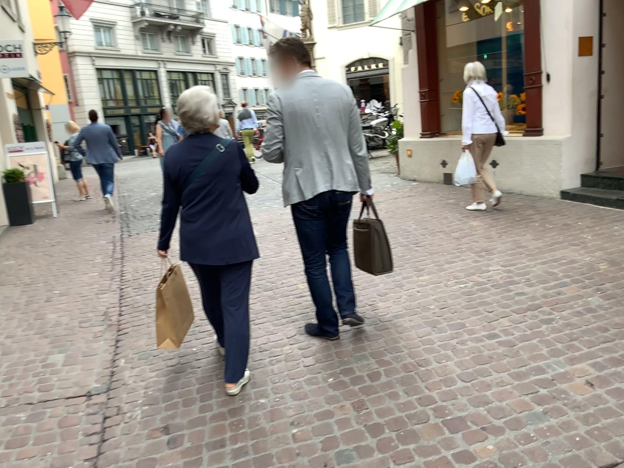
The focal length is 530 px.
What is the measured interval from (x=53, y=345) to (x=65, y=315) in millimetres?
589

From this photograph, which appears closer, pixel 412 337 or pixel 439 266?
pixel 412 337

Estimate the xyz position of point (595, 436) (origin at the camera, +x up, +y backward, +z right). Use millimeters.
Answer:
(-814, -2127, 1140)

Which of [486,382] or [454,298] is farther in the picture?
[454,298]

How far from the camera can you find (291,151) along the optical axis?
290 centimetres

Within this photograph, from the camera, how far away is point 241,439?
2.42m

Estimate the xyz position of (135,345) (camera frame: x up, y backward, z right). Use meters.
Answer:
(-0.76, -3.60, -1.22)

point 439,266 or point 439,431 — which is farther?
point 439,266

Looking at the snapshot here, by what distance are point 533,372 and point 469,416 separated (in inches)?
19.8

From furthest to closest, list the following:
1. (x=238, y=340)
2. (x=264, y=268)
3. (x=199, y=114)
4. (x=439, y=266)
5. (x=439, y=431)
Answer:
(x=264, y=268) → (x=439, y=266) → (x=238, y=340) → (x=199, y=114) → (x=439, y=431)

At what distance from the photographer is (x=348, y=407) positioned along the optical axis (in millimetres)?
2552

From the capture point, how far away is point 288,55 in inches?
114

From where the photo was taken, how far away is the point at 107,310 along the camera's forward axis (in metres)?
4.30

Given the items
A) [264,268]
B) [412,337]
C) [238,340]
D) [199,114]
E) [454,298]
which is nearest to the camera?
[199,114]

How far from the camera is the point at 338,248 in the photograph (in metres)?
3.18

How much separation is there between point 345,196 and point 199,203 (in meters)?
0.86

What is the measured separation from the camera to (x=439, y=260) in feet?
14.5

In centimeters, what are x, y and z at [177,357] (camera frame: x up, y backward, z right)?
(-79, -334, -86)

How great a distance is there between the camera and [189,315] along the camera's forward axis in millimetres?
3098

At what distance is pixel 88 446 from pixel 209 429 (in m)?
0.59

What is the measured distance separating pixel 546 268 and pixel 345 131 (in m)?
2.00

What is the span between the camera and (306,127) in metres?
2.85

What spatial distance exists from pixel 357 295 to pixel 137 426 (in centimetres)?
184
